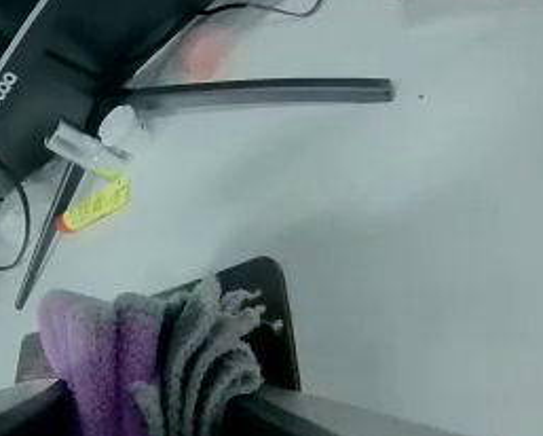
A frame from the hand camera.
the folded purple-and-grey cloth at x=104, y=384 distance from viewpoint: 77 millimetres
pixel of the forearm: not in frame
